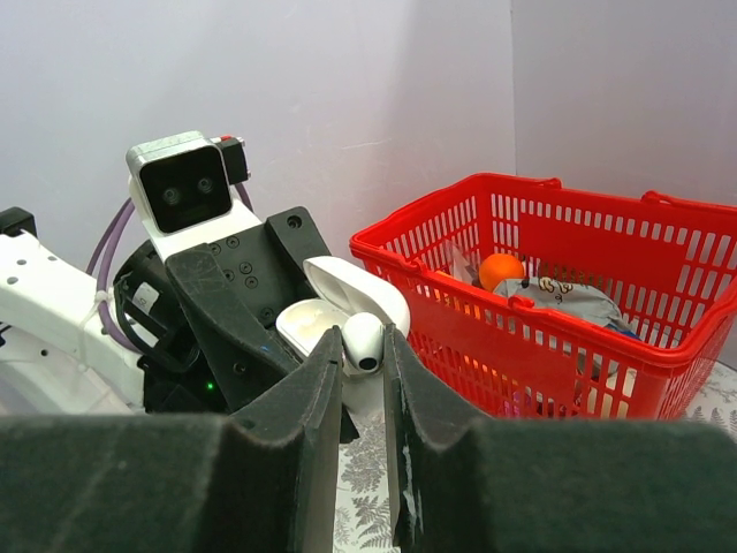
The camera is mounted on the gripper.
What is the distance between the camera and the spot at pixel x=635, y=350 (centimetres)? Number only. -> 37.6
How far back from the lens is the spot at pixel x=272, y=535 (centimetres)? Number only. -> 5.2
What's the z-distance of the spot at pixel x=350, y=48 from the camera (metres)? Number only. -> 0.724
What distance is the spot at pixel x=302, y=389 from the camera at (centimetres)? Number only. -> 9.2
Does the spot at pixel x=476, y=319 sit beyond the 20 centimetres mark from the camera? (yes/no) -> yes
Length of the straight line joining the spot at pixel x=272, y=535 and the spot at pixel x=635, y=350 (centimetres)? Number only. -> 40.0
